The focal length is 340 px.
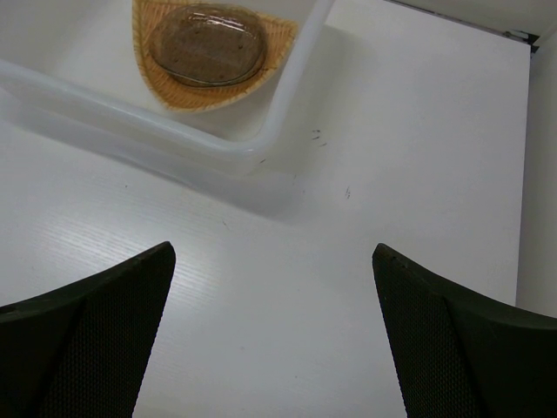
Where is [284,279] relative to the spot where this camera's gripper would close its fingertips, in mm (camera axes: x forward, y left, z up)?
(246, -3, -66)

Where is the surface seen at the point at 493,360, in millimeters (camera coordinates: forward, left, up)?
(63, -39, -29)

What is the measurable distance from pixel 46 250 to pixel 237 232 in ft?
0.706

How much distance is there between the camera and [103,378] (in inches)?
3.63

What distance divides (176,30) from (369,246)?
390 millimetres

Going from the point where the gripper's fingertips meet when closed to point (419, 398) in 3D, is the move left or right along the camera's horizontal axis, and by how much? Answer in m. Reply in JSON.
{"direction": "right", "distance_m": 0.044}

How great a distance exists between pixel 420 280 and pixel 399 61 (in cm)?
51.1

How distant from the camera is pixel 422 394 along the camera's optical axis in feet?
0.313

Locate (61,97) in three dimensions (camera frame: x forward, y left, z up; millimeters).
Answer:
(320, 213, 103)

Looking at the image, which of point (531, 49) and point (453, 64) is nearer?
point (453, 64)

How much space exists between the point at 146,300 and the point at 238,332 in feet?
0.895

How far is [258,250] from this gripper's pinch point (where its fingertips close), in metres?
0.259

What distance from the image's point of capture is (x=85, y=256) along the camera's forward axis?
1.260 ft

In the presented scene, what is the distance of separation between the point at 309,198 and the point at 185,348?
0.224 m

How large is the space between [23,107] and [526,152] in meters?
0.700

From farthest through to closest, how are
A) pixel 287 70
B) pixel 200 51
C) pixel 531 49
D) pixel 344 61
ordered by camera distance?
pixel 531 49
pixel 344 61
pixel 200 51
pixel 287 70

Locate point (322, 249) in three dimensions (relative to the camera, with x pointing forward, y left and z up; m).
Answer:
(0.412, -0.044, -0.052)

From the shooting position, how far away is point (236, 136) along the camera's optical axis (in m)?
0.453

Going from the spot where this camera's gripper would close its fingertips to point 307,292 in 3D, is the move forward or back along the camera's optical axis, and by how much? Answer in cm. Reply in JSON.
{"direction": "forward", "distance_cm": 24.4}

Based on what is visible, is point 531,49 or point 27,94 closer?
point 27,94

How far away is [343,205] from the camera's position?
434 millimetres

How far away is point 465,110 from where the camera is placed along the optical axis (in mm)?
504

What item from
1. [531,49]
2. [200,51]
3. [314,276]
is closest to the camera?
[314,276]

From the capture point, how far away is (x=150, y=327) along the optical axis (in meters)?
0.125

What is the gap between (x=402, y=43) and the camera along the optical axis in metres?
0.539

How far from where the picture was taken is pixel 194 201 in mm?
417
